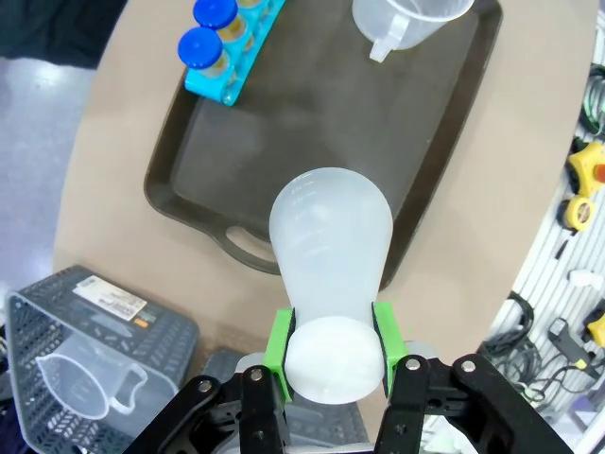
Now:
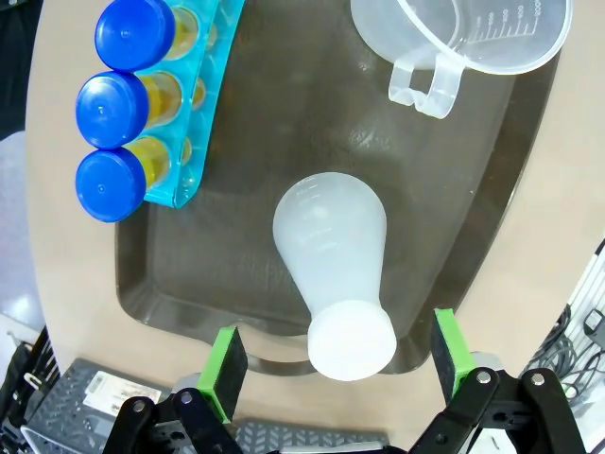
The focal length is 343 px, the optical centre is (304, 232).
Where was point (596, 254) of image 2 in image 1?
[556, 258]
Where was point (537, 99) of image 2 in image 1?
[475, 75]
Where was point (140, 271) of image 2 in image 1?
[167, 170]
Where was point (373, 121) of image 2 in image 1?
[359, 79]
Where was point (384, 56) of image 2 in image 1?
[369, 36]
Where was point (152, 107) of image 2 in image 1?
[233, 21]
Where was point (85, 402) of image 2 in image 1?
[75, 291]
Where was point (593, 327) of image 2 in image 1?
[557, 333]
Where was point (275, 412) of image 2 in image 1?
[249, 343]
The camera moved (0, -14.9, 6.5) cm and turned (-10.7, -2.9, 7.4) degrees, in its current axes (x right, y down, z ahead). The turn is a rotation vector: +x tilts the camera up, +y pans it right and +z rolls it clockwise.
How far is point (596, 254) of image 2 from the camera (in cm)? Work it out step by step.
Same point in image 1: (556, 258)
Lens distortion: too large to triangulate
Depth by eye: about 43.6 cm
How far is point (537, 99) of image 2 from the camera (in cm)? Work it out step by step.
Same point in image 1: (475, 75)
Lens distortion: too large to triangulate
Depth by eye: about 20.1 cm
